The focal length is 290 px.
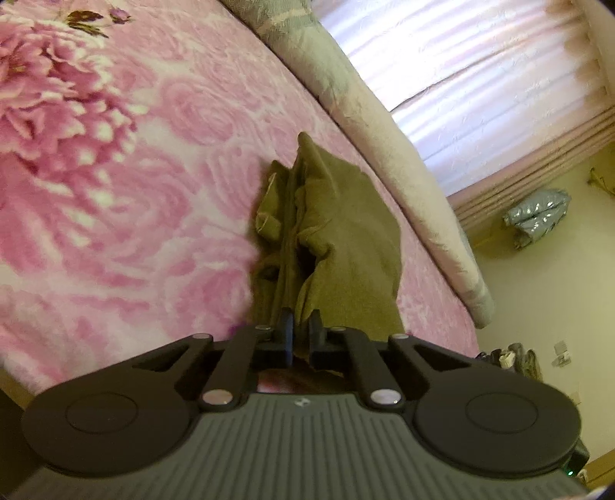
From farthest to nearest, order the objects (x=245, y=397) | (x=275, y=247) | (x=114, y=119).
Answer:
1. (x=275, y=247)
2. (x=114, y=119)
3. (x=245, y=397)

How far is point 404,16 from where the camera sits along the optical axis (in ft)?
3.97

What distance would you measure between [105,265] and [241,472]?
12.8 cm

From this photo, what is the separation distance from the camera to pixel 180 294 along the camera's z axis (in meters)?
0.15

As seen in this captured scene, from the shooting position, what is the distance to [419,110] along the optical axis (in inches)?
62.07

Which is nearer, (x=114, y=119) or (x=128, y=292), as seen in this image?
(x=128, y=292)

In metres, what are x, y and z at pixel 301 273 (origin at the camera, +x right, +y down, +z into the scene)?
(0.000, 0.016, 0.195)

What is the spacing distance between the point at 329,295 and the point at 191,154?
15.3 cm

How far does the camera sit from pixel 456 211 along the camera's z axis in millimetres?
1937

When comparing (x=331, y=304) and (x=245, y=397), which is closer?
(x=245, y=397)

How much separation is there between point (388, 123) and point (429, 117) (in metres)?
1.09

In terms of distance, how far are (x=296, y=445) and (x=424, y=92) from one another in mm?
1926

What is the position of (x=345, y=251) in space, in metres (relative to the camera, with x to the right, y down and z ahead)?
(0.031, 0.002, 0.204)

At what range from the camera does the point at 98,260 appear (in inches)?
4.79

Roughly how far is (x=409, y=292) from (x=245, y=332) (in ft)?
1.57

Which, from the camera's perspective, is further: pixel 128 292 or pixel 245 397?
pixel 128 292

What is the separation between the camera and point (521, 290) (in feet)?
5.94

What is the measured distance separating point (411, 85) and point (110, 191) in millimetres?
1837

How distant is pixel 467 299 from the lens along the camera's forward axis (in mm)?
1008

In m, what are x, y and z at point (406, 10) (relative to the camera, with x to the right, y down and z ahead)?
(0.618, -1.399, 1.181)

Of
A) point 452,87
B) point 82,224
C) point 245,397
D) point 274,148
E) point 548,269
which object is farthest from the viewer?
point 548,269

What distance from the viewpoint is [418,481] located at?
0.114ft

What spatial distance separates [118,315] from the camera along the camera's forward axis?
0.12 m
